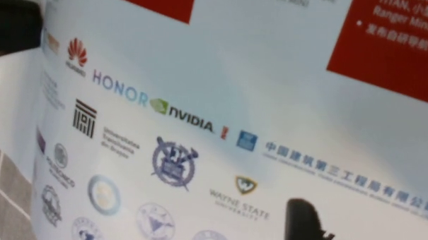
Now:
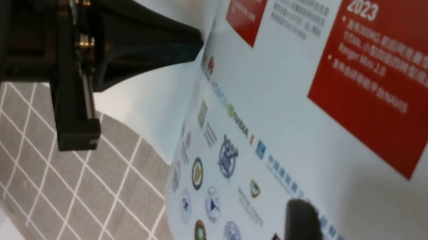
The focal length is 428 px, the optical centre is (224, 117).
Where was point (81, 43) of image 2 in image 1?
out of view
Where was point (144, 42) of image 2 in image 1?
out of view
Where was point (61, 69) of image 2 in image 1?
out of view
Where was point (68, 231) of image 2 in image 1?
out of view
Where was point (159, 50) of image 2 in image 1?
out of view
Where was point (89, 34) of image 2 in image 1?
out of view
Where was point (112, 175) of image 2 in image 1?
out of view
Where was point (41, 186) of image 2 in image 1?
out of view
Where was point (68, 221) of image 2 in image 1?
out of view
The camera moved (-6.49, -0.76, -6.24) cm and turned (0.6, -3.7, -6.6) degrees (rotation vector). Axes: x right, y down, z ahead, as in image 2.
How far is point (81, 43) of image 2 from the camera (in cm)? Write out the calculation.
Match in image 1: out of view, so can't triangulate
Depth ≈ 23.8 cm
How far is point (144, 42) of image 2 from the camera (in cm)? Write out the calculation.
Match in image 1: out of view, so can't triangulate
Depth ≈ 25.8 cm
